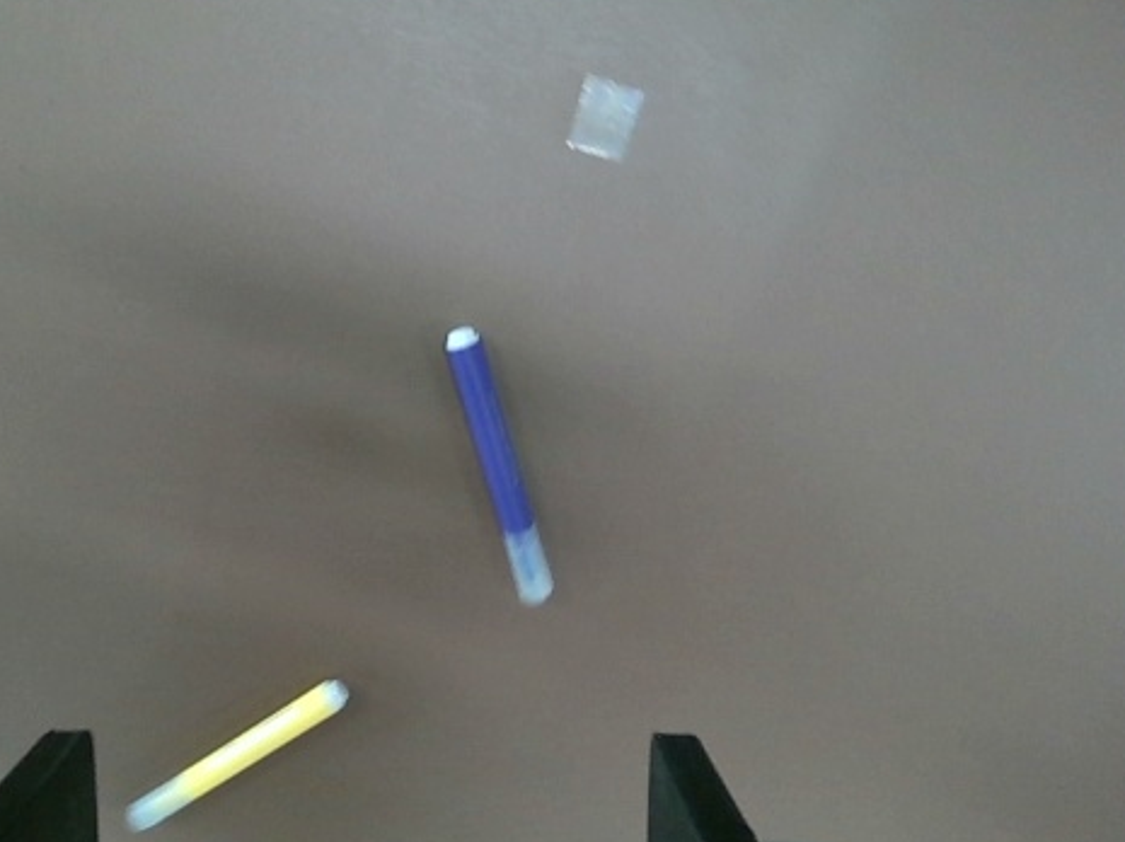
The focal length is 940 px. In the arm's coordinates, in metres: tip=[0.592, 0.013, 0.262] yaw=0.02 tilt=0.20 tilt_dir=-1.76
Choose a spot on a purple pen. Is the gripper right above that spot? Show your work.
Purple pen: pixel (465, 352)
Spot straight below the gripper: (434, 372)
Error right in the picture ~ 0.014 m
Error up in the picture ~ 0.011 m
Picture right, in the arm's axes = (cos(yaw), sin(yaw)) = (cos(0.02), sin(0.02)) = (1.000, 0.020)
Picture up, in the arm's axes = (-sin(yaw), cos(yaw)) = (-0.020, 1.000)
Move = error right * picture right + error up * picture up = 0.014 * (1.000, 0.020) + 0.011 * (-0.020, 1.000) = (0.014, 0.011) m
Goal = tip + move = (0.592, 0.013) + (0.014, 0.011) = (0.606, 0.024) m
Length of the move = sqrt(0.014**2 + 0.011**2) = 0.018 m
Lined up (within 0.02 m)? 0.018 < 0.02, so yes
